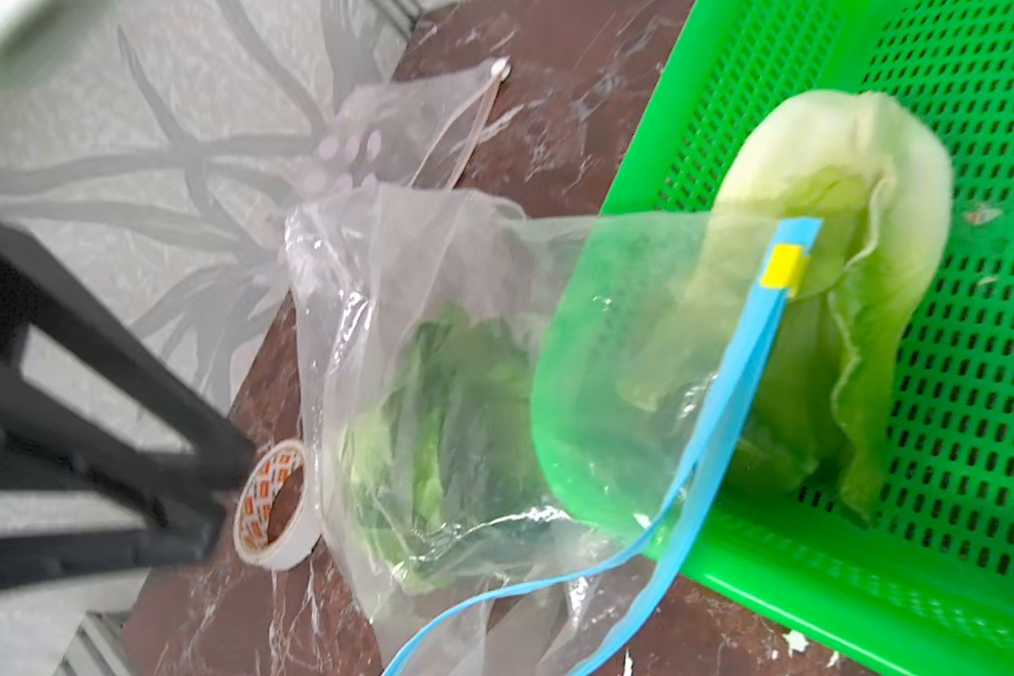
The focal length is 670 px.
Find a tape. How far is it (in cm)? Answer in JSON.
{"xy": [287, 460], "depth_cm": 55.7}
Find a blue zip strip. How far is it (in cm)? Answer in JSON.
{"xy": [746, 356], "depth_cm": 21.1}
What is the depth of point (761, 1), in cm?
35.1
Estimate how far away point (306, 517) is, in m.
0.502
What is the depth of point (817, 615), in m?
0.196
